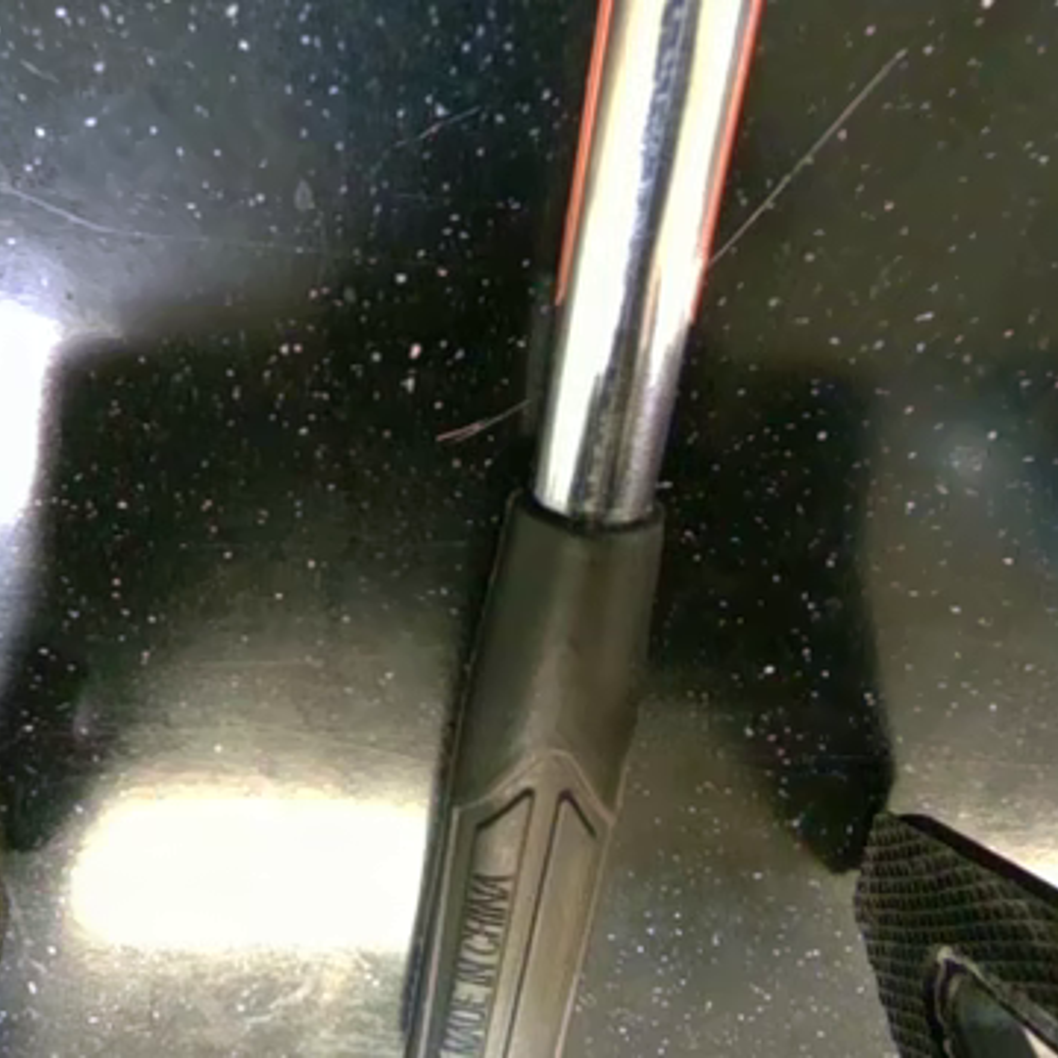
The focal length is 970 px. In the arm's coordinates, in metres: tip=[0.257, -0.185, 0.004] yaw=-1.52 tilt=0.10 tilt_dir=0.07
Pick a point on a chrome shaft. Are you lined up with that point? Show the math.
Chrome shaft: at (639, 265)
Spot straight below the gripper: (435, 834)
Offset right in the image ≈ 0.013 m
Offset up in the image ≈ 0.058 m
Image right, in the arm's axes = (cos(yaw), sin(yaw)) = (cos(-1.52), sin(-1.52)) = (0.051, -0.999)
Image up, in the arm's axes = (-sin(yaw), cos(yaw)) = (0.999, 0.051)
Move = offset right × image right + offset up × image up = 0.013 × (0.051, -0.999) + 0.058 × (0.999, 0.051) = (0.059, -0.010) m
New position = tip + move = (0.257, -0.185) + (0.059, -0.010) = (0.316, -0.195) m
Distance to move = √(0.059² + (-0.010)²) = 0.060 m
Lined up (within 0.02 m)? 0.060 ≥ 0.02, so no
